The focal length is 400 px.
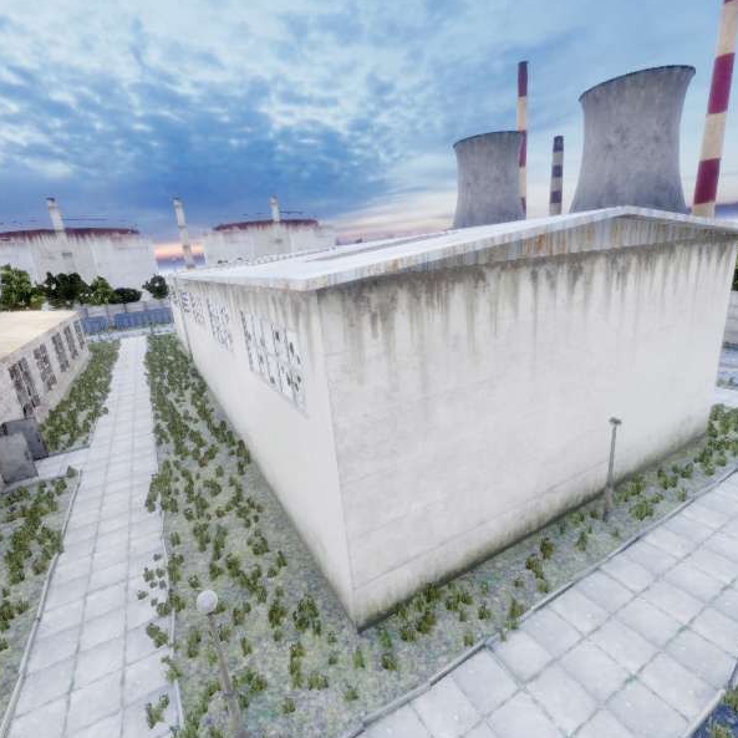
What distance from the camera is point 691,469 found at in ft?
46.7

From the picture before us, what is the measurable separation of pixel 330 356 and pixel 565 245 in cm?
679

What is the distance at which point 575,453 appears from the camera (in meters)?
12.1

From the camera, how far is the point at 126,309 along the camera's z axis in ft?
231

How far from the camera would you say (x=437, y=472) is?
9387mm

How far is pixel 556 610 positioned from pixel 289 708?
6294 mm

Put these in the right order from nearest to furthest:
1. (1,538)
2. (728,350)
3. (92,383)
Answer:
(1,538)
(728,350)
(92,383)

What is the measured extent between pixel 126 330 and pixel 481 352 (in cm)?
6818

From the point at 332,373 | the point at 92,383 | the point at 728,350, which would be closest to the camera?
the point at 332,373

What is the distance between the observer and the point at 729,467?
14355 mm

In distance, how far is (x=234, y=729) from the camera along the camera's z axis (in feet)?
23.1

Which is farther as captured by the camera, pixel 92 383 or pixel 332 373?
pixel 92 383

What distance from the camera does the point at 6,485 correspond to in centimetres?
1738

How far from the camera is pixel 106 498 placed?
15.8m

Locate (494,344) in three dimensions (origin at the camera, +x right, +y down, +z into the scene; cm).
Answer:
(298, -59, 945)

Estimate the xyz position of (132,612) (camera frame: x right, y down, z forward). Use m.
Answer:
(-6.15, 6.35, 10.28)

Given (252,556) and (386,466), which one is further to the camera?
(252,556)

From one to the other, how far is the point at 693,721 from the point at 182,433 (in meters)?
20.8

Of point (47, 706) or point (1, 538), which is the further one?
point (1, 538)

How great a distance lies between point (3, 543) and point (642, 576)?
65.1ft

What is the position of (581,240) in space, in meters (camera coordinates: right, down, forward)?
(5.43, -3.27, 10.22)

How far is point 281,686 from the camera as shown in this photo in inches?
323

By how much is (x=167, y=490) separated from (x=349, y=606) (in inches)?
385
